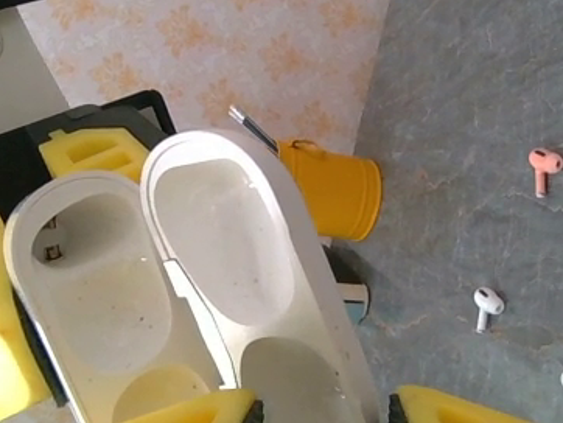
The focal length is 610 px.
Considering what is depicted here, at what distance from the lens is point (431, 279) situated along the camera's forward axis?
1.709 feet

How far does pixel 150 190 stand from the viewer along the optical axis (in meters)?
0.101

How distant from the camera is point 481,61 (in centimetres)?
49.4

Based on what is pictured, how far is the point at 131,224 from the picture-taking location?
118mm

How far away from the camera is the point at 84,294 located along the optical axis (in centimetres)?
11.1

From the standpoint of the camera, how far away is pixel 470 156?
0.492 meters

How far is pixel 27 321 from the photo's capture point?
10.1cm

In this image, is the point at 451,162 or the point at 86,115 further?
the point at 451,162

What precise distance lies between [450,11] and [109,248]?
1.700 feet

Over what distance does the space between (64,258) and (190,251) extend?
27 mm

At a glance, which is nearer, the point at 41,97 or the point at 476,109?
the point at 41,97

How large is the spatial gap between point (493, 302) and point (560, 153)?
0.374 feet

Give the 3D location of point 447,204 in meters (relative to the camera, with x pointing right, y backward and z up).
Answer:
(0.142, -0.514, 0.006)

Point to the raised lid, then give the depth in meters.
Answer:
[241, 268], 0.099 meters

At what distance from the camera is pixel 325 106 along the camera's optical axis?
788 mm

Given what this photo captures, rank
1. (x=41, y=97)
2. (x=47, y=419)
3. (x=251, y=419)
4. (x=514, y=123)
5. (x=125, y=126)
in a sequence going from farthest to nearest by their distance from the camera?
(x=47, y=419), (x=514, y=123), (x=41, y=97), (x=125, y=126), (x=251, y=419)

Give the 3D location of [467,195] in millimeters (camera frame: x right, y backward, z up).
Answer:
(152, -487, 13)

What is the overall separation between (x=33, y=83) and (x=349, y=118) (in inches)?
25.48
